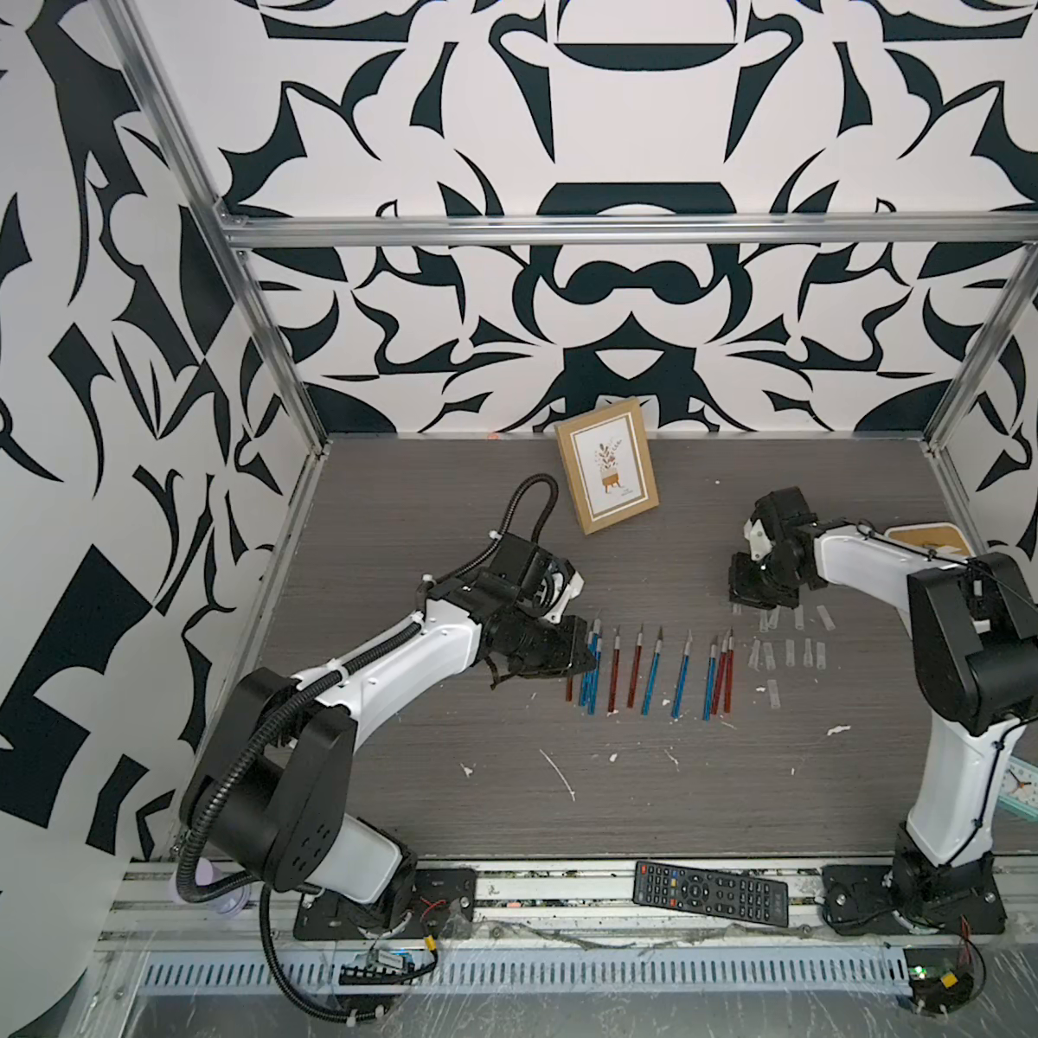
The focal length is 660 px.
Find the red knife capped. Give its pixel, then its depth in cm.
(631, 689), 92.2 cm
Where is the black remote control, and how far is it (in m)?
(663, 884), 0.761 m
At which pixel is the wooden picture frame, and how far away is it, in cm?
(605, 457), 106.2 cm
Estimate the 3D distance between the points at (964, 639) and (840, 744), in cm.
40.3
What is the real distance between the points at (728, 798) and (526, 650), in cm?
34.0
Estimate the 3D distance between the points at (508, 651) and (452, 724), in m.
0.232
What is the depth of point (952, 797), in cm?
60.4
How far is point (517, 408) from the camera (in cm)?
122.6
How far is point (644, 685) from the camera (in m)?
0.928
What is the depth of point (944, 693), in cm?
55.2
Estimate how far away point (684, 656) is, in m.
0.951
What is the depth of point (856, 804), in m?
0.835
